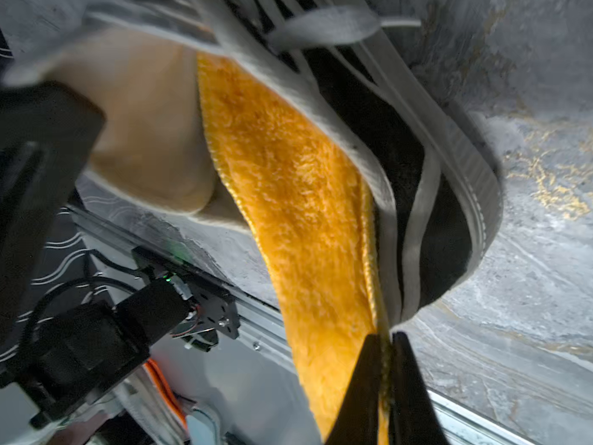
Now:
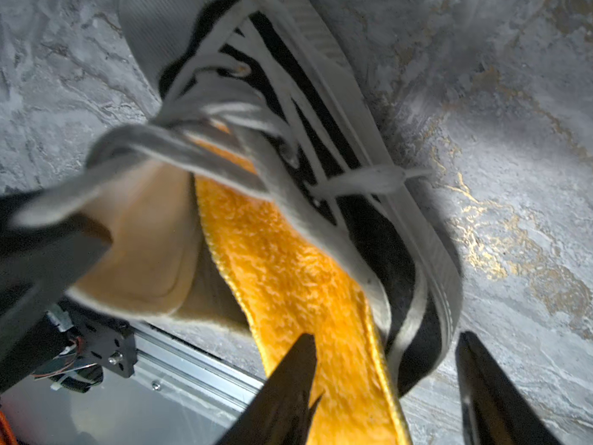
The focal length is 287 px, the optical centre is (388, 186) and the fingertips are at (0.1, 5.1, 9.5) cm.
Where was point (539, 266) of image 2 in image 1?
out of view
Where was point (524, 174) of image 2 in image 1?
out of view
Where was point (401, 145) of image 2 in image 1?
[446, 76]
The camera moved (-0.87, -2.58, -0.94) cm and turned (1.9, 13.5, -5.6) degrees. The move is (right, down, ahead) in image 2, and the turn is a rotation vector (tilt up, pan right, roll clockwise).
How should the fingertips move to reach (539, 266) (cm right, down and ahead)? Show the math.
Same point in image 1: out of view, so can't triangulate
Estimated depth ≈ 16.8 cm
Right of the camera ≈ 8.9 cm
Down from the camera ≈ 4.4 cm
Offset = (right, down, depth) - fingertips = (8.9, 4.4, 16.8) - (0.1, 5.1, 9.5) = (8.8, -0.7, 7.3) cm
Would closing now pinch that exact spot? no
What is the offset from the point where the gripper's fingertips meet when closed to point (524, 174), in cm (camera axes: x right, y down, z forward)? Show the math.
Same point in image 1: out of view, so can't triangulate
Estimated depth ≈ 15.5 cm
Right of the camera = (x - centre x) · depth / focal length = (524 - 388) · 15.5 / 287 = 7.3 cm
Down from the camera = (y - centre y) · depth / focal length = (174 - 186) · 15.5 / 287 = -0.6 cm
Offset = (right, down, depth) - fingertips = (7.3, -0.6, 15.5) - (0.1, 5.1, 9.5) = (7.2, -5.7, 6.0) cm
Would closing now pinch that exact spot? no
